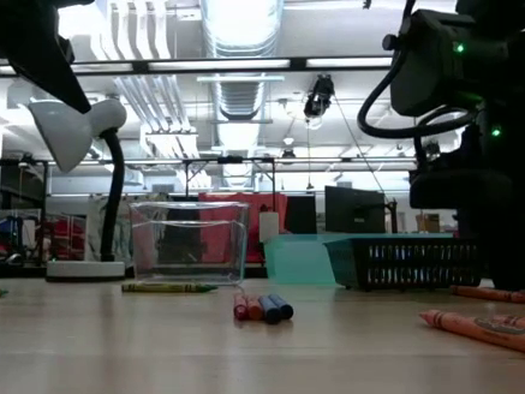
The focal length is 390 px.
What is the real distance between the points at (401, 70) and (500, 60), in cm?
6.5
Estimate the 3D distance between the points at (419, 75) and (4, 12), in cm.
32.8
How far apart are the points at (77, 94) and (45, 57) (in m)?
0.039
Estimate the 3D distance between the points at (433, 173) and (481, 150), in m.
0.039
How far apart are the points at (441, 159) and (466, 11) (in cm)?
12.6
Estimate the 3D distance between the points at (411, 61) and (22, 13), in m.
0.312
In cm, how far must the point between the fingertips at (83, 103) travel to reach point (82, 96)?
1.7
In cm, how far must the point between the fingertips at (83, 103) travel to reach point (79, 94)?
1.8
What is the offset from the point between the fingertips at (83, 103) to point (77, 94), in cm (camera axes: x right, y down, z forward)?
0.1, -0.4, -1.8
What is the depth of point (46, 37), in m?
0.341
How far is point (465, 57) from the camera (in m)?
0.278
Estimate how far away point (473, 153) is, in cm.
33.7
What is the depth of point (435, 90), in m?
0.286
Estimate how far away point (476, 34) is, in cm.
29.3
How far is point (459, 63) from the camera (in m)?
0.278
